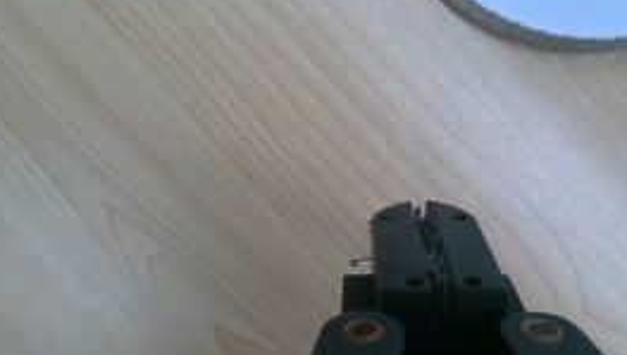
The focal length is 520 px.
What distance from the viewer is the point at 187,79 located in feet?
0.783

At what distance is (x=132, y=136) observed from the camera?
0.792 feet

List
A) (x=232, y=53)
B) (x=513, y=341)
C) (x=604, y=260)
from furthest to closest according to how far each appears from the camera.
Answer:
(x=232, y=53) > (x=604, y=260) > (x=513, y=341)

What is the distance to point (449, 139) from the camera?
0.216 metres

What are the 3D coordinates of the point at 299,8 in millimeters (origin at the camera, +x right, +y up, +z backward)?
(-5, 73, -232)

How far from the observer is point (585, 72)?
20.8cm

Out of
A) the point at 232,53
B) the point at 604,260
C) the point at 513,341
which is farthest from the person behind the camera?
the point at 232,53

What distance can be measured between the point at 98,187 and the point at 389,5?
0.493ft

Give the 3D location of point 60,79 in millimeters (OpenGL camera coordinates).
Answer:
(-111, 43, -249)

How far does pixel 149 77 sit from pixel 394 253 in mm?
182

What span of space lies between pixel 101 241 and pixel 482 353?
0.203 metres

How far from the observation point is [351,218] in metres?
0.222

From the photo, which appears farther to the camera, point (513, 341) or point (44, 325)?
point (44, 325)

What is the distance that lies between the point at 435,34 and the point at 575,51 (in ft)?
0.193

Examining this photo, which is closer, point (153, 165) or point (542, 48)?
point (542, 48)

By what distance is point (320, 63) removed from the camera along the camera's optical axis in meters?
0.228

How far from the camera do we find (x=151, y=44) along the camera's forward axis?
0.796 ft

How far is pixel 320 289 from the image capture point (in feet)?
0.729

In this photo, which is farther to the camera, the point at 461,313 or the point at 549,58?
the point at 549,58

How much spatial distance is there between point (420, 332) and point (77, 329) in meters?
0.206

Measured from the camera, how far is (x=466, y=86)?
0.217 metres

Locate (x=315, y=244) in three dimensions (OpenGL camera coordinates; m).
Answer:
(0.002, -0.029, -0.224)

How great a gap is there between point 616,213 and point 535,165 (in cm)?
3.9
